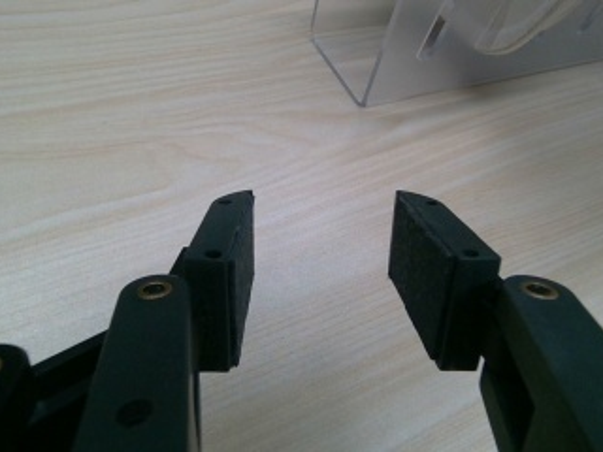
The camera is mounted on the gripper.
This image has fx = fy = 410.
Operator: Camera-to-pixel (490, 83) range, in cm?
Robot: Pixel (490, 83) sits 25.2 cm from the camera.
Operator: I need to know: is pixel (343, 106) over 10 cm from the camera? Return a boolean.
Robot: True
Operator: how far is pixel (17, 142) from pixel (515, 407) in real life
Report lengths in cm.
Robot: The distance of pixel (515, 407) from pixel (17, 142) is about 20.2 cm.
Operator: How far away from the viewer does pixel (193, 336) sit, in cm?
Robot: The distance from the camera to pixel (193, 336) is 6.9 cm.
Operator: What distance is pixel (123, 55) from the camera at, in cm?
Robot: The distance from the camera to pixel (123, 55) comes out to 21.4 cm.
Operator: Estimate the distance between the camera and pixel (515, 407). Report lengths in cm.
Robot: Pixel (515, 407) sits 6.9 cm from the camera.
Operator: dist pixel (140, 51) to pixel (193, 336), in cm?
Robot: Going straight from pixel (140, 51) to pixel (193, 336) covers 19.7 cm.
